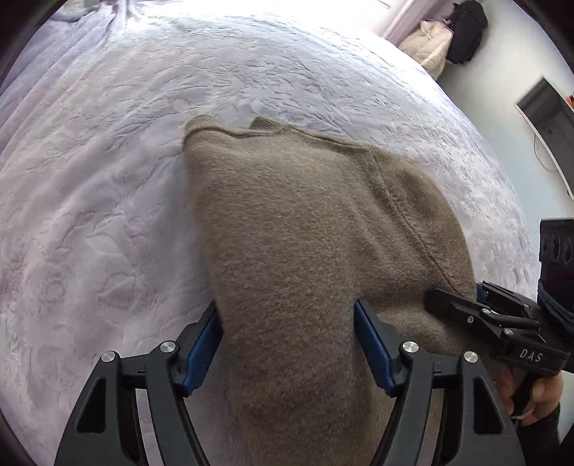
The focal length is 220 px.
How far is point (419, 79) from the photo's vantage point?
53.7cm

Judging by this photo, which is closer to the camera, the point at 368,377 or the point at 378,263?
the point at 368,377

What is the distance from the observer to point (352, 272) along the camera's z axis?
11.8cm

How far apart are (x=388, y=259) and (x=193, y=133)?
174 mm

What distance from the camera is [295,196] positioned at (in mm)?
123

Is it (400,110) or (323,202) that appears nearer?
(323,202)

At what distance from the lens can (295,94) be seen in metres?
0.253

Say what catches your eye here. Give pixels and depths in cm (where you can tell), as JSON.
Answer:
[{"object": "pale lilac bedspread", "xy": [107, 179], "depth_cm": 14.3}, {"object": "brown knit sweater", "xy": [305, 233], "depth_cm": 11.4}, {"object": "wall screen", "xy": [549, 118]}, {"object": "black bag", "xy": [466, 32]}]

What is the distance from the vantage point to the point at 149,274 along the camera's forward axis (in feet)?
0.430

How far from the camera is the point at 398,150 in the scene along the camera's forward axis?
0.275 meters

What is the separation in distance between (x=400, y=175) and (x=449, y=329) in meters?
0.134

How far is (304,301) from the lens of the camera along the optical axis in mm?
99

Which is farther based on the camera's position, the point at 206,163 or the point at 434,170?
the point at 434,170

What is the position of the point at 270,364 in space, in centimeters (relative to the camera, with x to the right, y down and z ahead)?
(-0.8, 5.1, 8.5)

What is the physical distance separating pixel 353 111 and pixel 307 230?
0.268 m

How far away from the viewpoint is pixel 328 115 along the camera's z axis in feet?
0.837

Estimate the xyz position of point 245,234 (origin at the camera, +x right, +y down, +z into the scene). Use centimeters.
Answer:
(-2.1, -0.5, 10.7)

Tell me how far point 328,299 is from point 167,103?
10.61 inches
